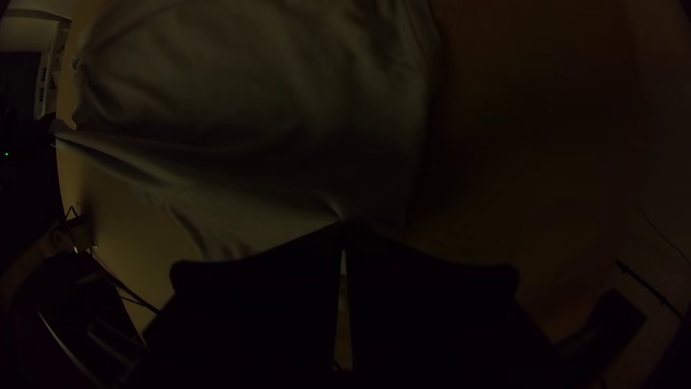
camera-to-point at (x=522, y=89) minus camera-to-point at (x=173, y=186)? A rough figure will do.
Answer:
Approximately -30 millimeters.
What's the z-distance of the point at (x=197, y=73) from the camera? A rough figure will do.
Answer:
Approximately 196 millimeters.
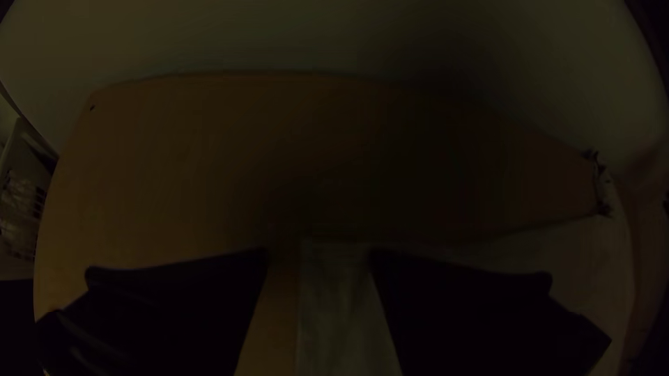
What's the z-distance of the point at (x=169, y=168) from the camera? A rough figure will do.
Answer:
Approximately 132 millimeters.
